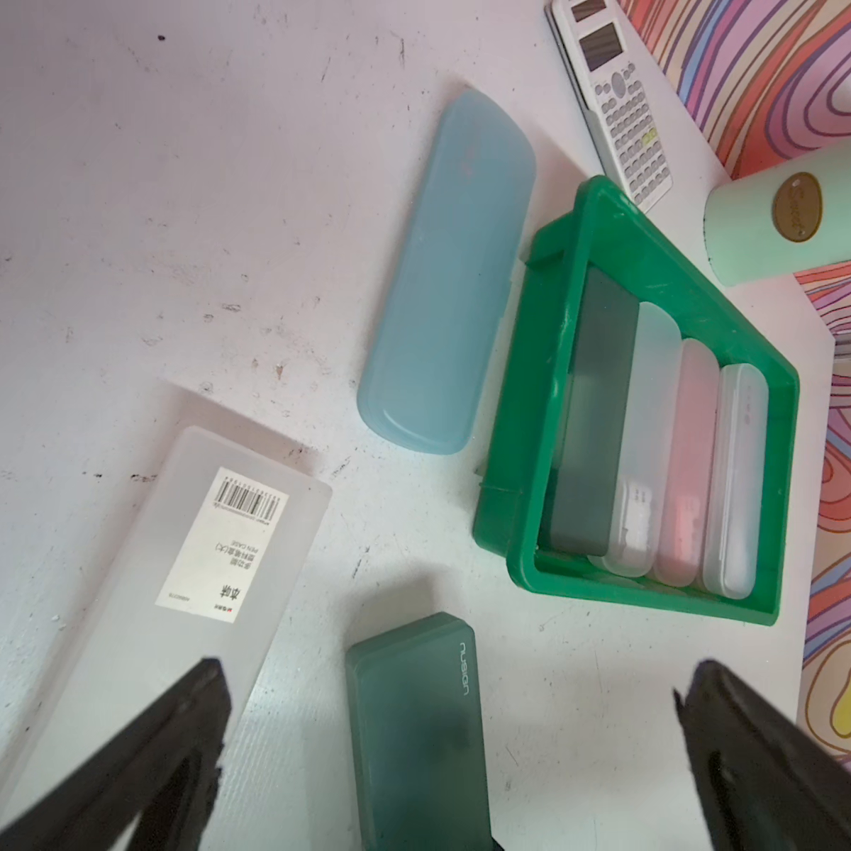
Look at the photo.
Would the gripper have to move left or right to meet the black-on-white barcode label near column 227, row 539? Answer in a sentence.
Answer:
Horizontally, the black-on-white barcode label near column 227, row 539 is offset from the gripper to the left.
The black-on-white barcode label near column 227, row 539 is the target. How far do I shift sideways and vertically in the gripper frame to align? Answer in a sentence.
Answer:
Aligning the claw with the black-on-white barcode label near column 227, row 539 in the gripper's own frame takes 3.8 in to the left and 1.9 in down.
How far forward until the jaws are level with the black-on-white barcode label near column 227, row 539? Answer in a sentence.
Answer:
The fingertips would draw even with the black-on-white barcode label near column 227, row 539 after a forward move of 3.9 in.
